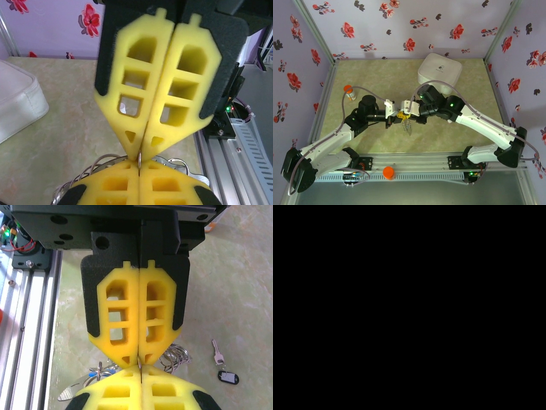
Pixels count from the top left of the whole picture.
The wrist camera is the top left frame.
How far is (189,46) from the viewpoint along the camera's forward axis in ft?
0.212

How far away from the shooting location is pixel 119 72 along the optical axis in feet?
0.223

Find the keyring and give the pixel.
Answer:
(139, 157)

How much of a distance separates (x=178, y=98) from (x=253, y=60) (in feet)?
2.554

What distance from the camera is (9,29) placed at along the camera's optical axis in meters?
0.705

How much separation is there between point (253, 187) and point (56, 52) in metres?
0.814

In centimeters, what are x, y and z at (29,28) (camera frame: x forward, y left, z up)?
(69.8, 43.8, 30.2)

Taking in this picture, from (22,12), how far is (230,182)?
0.865 meters

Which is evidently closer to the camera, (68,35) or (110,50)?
(110,50)

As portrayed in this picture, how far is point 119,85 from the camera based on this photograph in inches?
2.74

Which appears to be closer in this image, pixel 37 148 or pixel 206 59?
pixel 206 59

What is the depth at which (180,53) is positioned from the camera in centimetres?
6.5

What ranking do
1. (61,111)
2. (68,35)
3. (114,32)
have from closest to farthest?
(114,32) < (61,111) < (68,35)

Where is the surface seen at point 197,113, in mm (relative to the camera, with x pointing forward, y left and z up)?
(72, -26, -5)

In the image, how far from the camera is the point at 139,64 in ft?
0.219

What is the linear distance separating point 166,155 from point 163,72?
320 mm

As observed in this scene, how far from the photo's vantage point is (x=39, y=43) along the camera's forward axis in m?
0.736

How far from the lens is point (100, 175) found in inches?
2.83
